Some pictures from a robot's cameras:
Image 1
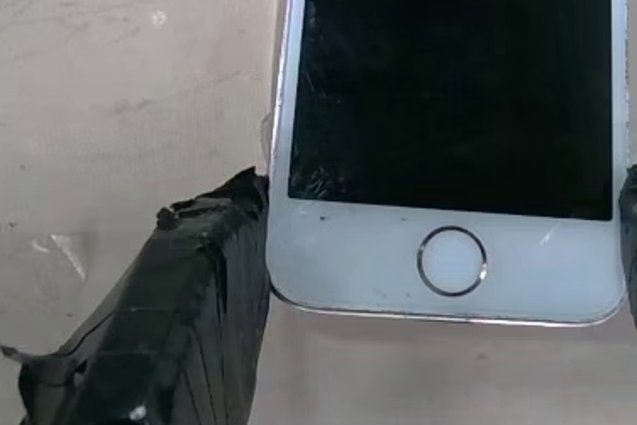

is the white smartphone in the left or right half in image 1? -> right
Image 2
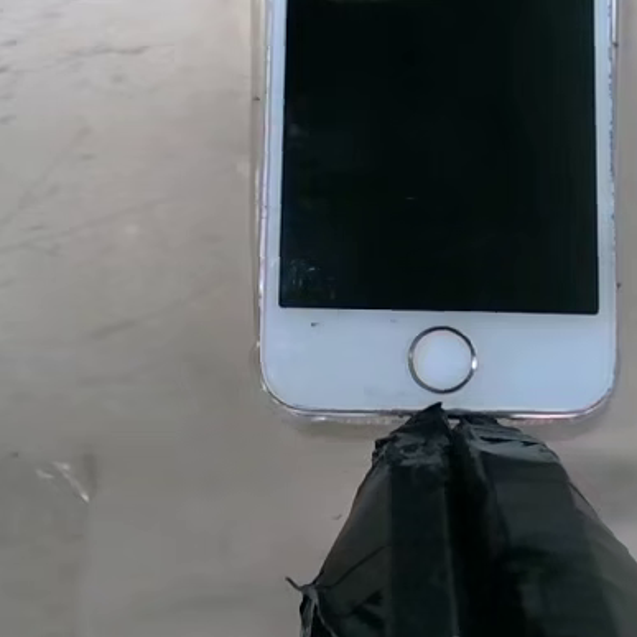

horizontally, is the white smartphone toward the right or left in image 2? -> right
